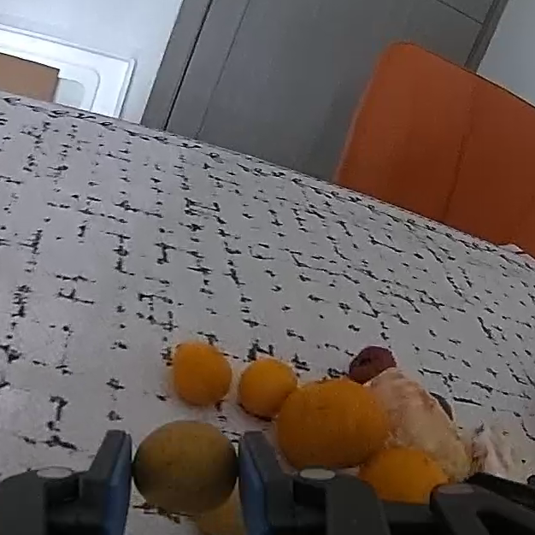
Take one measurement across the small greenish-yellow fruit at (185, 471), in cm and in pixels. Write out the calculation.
Actual span ≈ 2.1 cm
Edge pixels: (185, 420), (185, 515)
Span in the image = 515 − 420 = 95 px
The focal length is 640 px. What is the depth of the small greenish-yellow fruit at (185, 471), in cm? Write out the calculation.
Depth = focal length × actual span / span in the image = 640 × 2.1 / 95 = 14.1 cm
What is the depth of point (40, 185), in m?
0.377
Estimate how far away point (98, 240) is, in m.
0.341
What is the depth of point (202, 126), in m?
1.766
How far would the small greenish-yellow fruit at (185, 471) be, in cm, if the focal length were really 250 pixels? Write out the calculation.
Depth = focal length × actual span / span in the image = 250 × 2.1 / 95 = 5.5 cm
